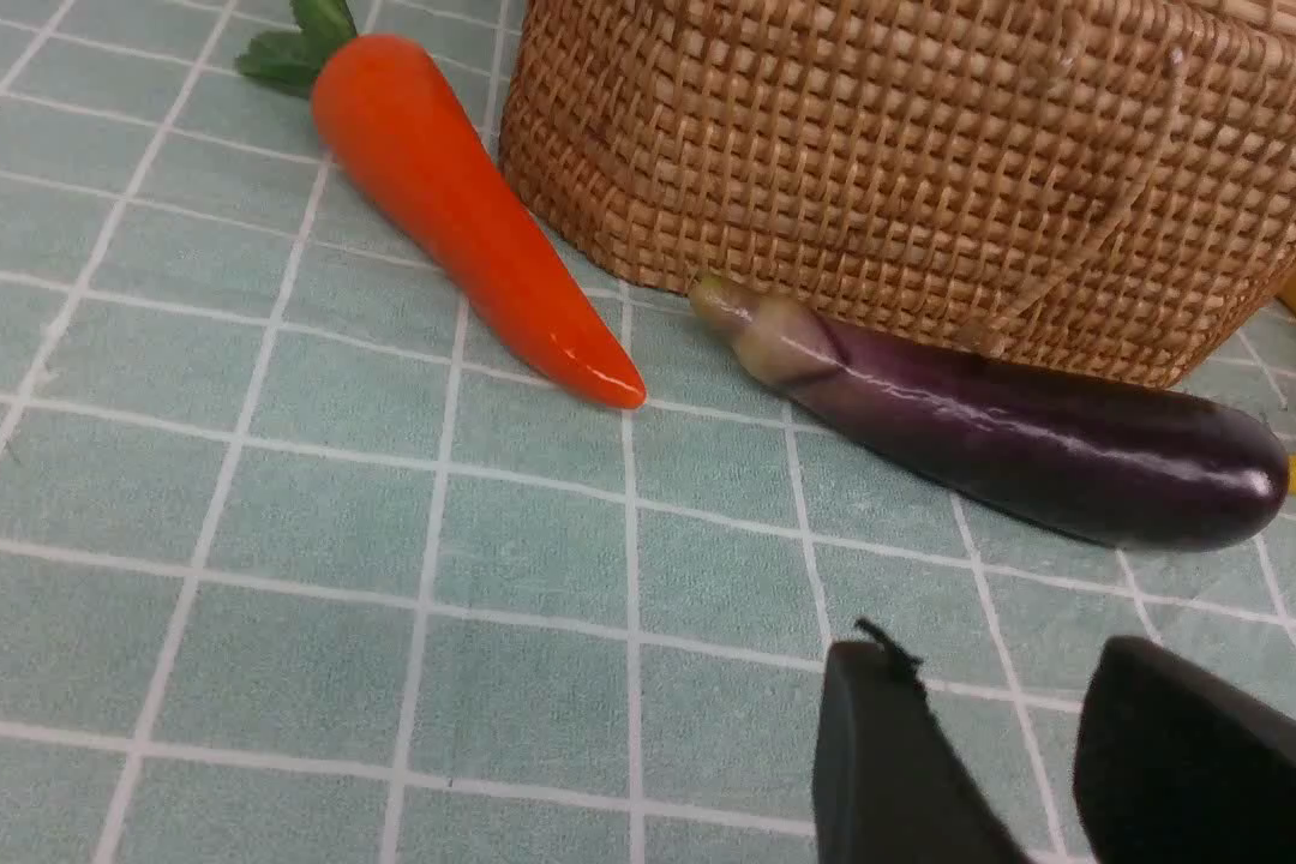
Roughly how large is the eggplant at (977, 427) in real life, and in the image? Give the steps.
Actual size ≈ 15.3 cm
Endpoints: (748, 371), (1283, 504)
Size in pixels = sqrt((1283 - 748)^2 + (504 - 371)^2) = 551 px
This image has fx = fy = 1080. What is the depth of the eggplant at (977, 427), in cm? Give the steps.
Depth = focal length * actual size / size in pixels = 1080 * 15.3 / 551 = 30.0 cm
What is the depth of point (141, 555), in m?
0.24
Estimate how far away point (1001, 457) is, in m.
0.30
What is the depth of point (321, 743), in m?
0.22
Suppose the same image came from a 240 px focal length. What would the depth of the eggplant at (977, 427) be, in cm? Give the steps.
Depth = focal length * actual size / size in pixels = 240 * 15.3 / 551 = 6.7 cm
